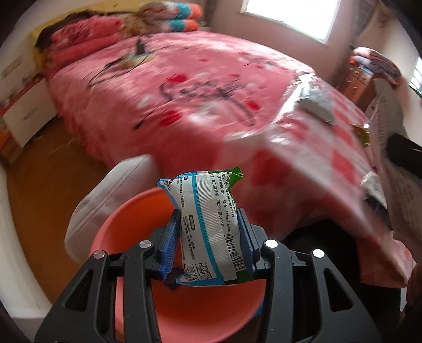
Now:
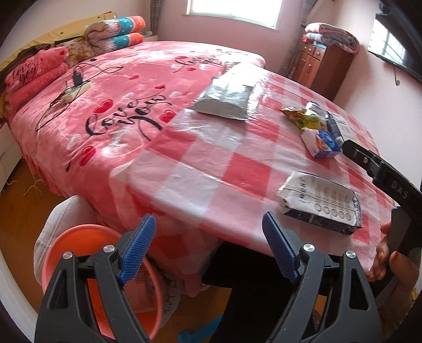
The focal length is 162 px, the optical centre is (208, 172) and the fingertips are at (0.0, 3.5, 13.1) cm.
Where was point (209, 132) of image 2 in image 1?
[315, 126]
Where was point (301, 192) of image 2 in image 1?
[375, 186]
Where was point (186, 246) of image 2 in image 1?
[273, 225]
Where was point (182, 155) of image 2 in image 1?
[302, 138]
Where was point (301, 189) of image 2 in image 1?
[375, 185]
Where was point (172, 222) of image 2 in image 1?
[280, 196]
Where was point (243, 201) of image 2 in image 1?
[344, 185]
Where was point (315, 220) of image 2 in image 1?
[378, 211]
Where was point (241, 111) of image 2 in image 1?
[331, 117]
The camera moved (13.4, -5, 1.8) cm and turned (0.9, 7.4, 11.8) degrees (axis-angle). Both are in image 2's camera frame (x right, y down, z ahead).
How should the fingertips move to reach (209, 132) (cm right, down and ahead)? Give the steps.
Match in image 1: (315, 126)
Lens distortion: too large to triangulate
Depth ≈ 23.7 cm
Right of the camera = (x − centre x) × depth ÷ focal length = (209 − 208) × 23.7 ÷ 162 = 0.1 cm
Down from the camera = (y − centre y) × depth ÷ focal length = (132 − 172) × 23.7 ÷ 162 = -5.9 cm
Offset = (right, down, depth) − fingertips = (0.1, -5.9, 23.7) − (0.0, 3.5, 13.1) = (0.1, -9.4, 10.6) cm
Would closing now pinch that exact spot? no
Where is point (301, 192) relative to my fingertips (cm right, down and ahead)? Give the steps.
Match in image 1: (375, 186)
Lens distortion: too large to triangulate
Depth ≈ 16.5 cm
Right of the camera ≈ 10.7 cm
Down from the camera ≈ 2.3 cm
Offset = (right, down, depth) − fingertips = (10.7, 2.3, 16.5) − (0.0, 3.5, 13.1) = (10.7, -1.2, 3.4) cm
Would closing now pinch that exact spot? no
